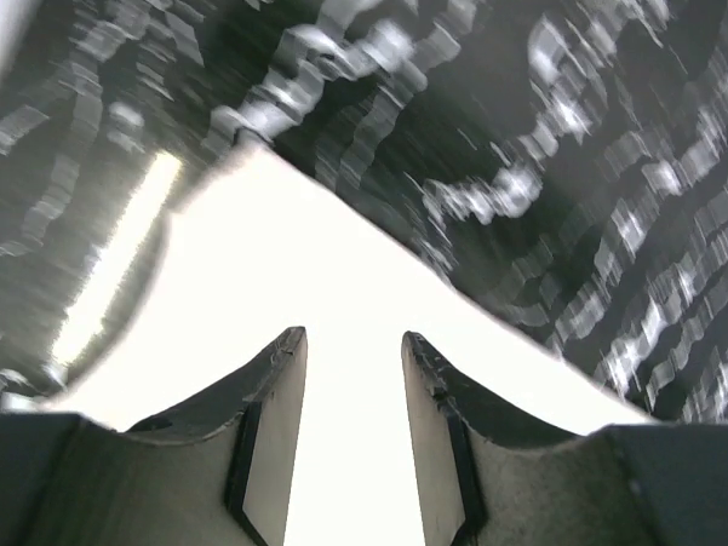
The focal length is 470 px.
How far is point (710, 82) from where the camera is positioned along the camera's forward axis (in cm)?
28.5

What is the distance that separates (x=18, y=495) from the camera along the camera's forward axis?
0.101 ft

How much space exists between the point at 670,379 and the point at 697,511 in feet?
1.250

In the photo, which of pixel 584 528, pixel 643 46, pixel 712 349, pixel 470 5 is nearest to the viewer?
pixel 584 528

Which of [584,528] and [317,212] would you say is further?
[317,212]

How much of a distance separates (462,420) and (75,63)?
0.231m

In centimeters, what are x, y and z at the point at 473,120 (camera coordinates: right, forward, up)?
(6.0, 25.9, 8.3)

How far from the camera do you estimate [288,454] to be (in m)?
0.113

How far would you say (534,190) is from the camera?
27.9cm

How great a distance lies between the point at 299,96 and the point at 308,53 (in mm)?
20

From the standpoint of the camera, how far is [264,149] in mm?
239

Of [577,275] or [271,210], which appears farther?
[577,275]

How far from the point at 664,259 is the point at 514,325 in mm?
114

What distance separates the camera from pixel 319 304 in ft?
0.881

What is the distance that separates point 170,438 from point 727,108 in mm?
364

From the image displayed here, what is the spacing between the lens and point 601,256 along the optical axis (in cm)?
30.2

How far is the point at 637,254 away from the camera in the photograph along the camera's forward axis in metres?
0.308

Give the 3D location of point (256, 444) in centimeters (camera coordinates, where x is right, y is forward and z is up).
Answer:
(-1.8, 7.8, -2.9)

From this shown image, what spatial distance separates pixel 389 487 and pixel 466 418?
26.5 centimetres

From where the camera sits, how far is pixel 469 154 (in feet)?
0.866

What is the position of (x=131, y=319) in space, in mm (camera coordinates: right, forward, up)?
(-123, 248, -24)

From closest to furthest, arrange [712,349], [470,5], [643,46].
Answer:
[470,5], [643,46], [712,349]

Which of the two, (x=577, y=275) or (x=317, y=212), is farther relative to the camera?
(x=577, y=275)
